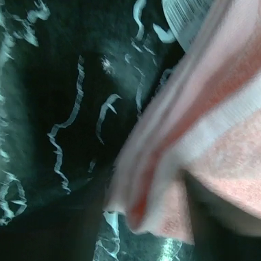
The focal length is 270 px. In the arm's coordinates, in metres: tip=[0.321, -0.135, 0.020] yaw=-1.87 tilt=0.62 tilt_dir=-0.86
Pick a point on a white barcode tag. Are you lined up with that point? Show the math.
White barcode tag: pixel (191, 3)
Spot straight below the gripper: (144, 177)
Offset right in the image: about 0.028 m
Offset up in the image: about 0.089 m
Image right, in the arm's axes = (cos(yaw), sin(yaw)) = (cos(-1.87), sin(-1.87)) = (-0.295, -0.956)
Image up, in the arm's axes = (-sin(yaw), cos(yaw)) = (0.956, -0.295)
Move = offset right * image right + offset up * image up = 0.028 * (-0.295, -0.956) + 0.089 * (0.956, -0.295) = (0.077, -0.053) m
New position = tip + move = (0.321, -0.135) + (0.077, -0.053) = (0.398, -0.188) m
Length of the move = sqrt(0.077^2 + (-0.053)^2) = 0.093 m
Lined up (within 0.02 m)? 0.093 >= 0.02, so no
